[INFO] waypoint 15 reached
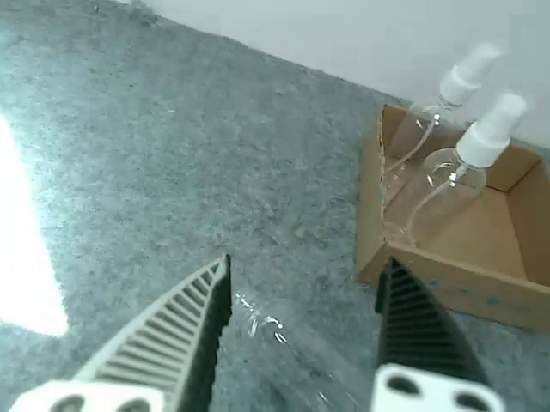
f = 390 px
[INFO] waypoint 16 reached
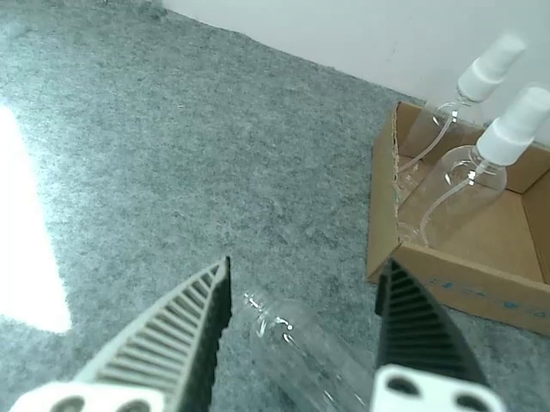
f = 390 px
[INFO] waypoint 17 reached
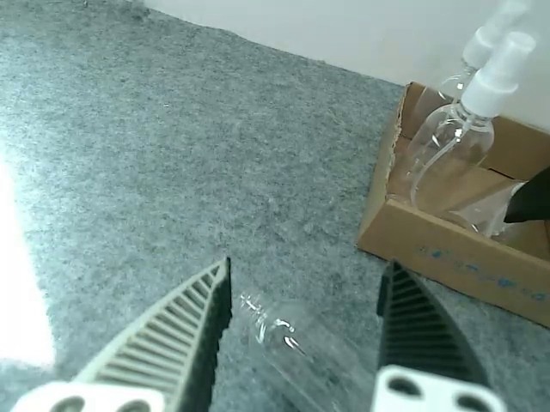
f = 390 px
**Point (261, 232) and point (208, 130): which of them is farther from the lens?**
Of point (261, 232) and point (208, 130), the one with the larger depth is point (208, 130).

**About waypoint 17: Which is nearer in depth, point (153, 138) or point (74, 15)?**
Point (153, 138) and point (74, 15) differ in depth, and the closer of them is point (153, 138).

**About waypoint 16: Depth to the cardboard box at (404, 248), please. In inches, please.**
Judging by eye, the cardboard box at (404, 248) is 11.1 inches from the camera.

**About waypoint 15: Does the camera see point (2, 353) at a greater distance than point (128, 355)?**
Yes

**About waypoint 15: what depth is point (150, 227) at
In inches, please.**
Point (150, 227) is at a depth of 12.5 inches.

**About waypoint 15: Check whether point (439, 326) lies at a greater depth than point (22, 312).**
No

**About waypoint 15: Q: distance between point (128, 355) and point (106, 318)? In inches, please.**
The distance separating point (128, 355) and point (106, 318) is roughly 8.1 inches.

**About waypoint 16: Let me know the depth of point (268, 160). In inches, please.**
Point (268, 160) sits 14.8 inches from the camera.

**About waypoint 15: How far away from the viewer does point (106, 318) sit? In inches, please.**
The estimated depth of point (106, 318) from the camera is 10.6 inches.

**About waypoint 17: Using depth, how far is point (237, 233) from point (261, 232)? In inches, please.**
The Euclidean distance from point (237, 233) to point (261, 232) measures 0.7 inches.

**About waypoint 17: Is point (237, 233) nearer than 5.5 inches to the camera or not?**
No

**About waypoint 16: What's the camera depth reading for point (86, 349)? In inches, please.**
The camera is separated from point (86, 349) by 9.8 inches.

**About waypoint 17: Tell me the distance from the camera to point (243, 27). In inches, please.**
The depth at point (243, 27) is 19.2 inches.

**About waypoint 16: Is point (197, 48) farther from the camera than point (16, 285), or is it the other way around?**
Comparing point (16, 285) and point (197, 48), the more distant object is point (197, 48).

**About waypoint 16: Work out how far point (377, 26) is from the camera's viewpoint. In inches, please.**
Seen from the camera, point (377, 26) lies at a depth of 19.2 inches.

